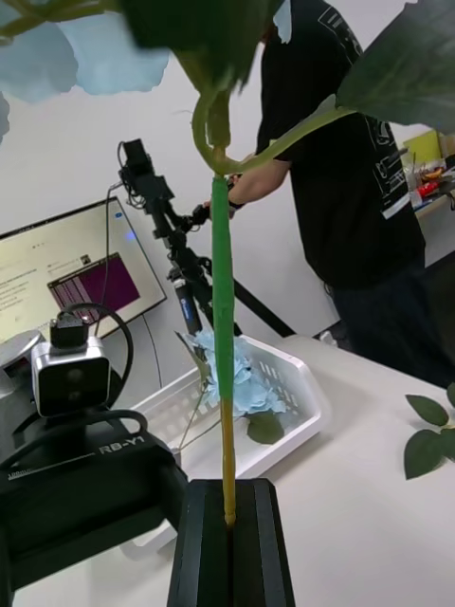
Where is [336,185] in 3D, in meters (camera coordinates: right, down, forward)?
(0.243, -0.256, 0.797)

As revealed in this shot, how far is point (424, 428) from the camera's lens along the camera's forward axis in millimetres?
516

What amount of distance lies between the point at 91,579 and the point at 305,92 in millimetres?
892

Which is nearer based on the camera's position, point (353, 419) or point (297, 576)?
point (297, 576)

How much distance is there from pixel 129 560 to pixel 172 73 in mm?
2123

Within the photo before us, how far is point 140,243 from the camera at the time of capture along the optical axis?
2098mm

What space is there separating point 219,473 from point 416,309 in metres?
0.600

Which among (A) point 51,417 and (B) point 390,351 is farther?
(B) point 390,351

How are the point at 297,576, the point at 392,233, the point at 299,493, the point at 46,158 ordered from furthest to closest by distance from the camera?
the point at 46,158
the point at 392,233
the point at 299,493
the point at 297,576

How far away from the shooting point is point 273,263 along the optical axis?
7.839 feet

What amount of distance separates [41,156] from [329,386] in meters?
1.794

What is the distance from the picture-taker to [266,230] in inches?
92.24

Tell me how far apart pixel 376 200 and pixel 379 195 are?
0.035 feet

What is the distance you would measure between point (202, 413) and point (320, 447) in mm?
293

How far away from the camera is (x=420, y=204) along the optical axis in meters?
1.708

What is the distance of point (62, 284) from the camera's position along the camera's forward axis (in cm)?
175.5

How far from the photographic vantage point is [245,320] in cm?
224.7

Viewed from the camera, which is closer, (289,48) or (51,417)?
(51,417)

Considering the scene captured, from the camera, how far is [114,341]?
82.67 inches

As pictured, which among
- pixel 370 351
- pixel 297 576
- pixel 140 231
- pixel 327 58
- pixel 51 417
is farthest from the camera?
pixel 140 231

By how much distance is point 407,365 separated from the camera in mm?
921

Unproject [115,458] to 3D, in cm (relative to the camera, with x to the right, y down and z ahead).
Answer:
(-6.5, 9.3, 22.5)

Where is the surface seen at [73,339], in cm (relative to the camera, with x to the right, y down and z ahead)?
(-8.7, 2.0, 21.7)
